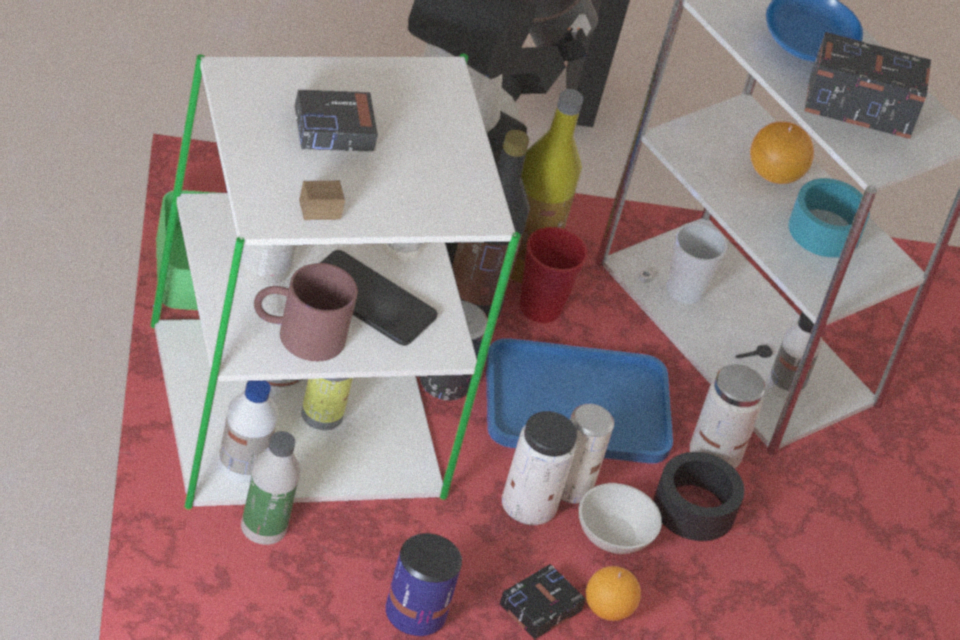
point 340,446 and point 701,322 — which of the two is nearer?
point 340,446

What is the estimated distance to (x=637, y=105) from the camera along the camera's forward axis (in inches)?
230.60

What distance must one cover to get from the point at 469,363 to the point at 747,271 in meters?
0.654

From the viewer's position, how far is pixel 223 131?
384.3 centimetres

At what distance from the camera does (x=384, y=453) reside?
163.83 inches

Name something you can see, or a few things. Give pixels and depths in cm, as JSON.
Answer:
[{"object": "bottle", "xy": [792, 357], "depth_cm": 430.4}, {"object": "box", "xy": [868, 85], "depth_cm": 399.3}]

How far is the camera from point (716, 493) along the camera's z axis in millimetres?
4225

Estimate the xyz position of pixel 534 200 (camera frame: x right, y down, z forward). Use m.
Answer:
(0.070, -0.153, 4.319)

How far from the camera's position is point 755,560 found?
4167 mm

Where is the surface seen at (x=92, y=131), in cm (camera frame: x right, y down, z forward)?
(-63.8, -31.1, 555.9)

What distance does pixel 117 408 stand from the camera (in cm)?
515.4

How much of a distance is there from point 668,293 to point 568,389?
0.235 m

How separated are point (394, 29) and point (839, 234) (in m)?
1.836

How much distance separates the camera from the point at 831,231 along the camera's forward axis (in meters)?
4.181

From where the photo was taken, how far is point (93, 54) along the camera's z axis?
5686 millimetres

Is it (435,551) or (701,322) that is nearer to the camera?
(435,551)

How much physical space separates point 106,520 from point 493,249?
1016mm
